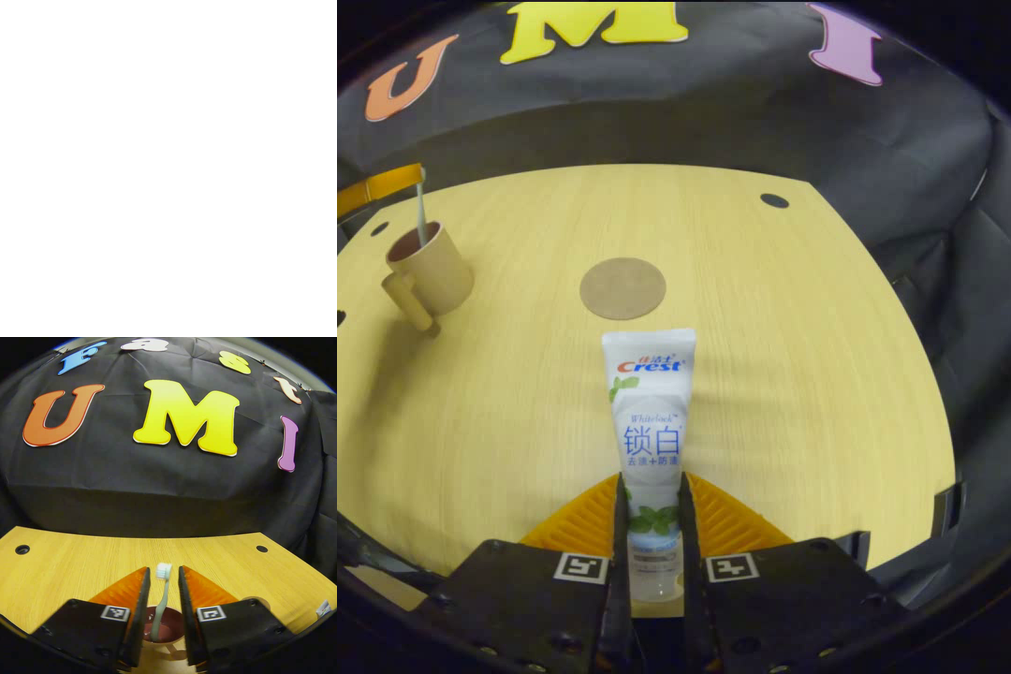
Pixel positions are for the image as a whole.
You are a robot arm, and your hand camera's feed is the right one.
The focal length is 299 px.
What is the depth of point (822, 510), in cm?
19.0
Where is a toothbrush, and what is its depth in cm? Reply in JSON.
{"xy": [421, 216], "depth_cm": 20.4}
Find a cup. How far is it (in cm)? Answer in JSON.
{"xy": [430, 272], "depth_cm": 23.5}
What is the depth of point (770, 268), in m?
0.340
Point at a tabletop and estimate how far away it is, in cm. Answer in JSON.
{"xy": [769, 376], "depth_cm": 26.0}
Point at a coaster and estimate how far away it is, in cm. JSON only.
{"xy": [622, 288], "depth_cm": 30.8}
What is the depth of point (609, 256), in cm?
33.5
